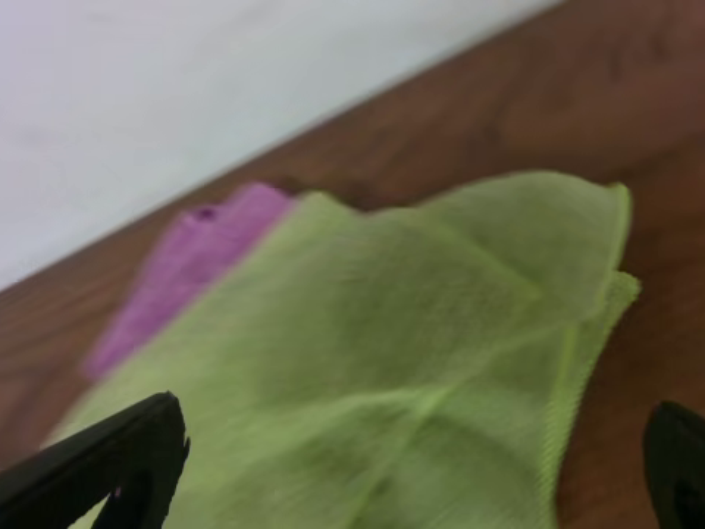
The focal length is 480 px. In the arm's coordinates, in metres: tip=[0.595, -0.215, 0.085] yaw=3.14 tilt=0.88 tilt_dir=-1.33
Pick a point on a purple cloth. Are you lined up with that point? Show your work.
Purple cloth: pixel (215, 234)
Spot straight below the gripper: (472, 452)
Offset right in the image ~ -0.114 m
Offset up in the image ~ 0.094 m
Image right, in the arm's axes = (cos(yaw), sin(yaw)) = (cos(3.14), sin(3.14)) = (-1.000, 0.002)
Image up, in the arm's axes = (-sin(yaw), cos(yaw)) = (-0.002, -1.000)
Move = offset right * image right + offset up * image up = -0.114 * (-1.000, 0.002) + 0.094 * (-0.002, -1.000) = (0.114, -0.094) m
Goal = tip + move = (0.595, -0.215) + (0.114, -0.094) = (0.709, -0.309) m
Length of the move = sqrt(0.114**2 + (-0.094)**2) = 0.148 m
Lined up (within 0.02 m)? 0.148 >= 0.02, so no
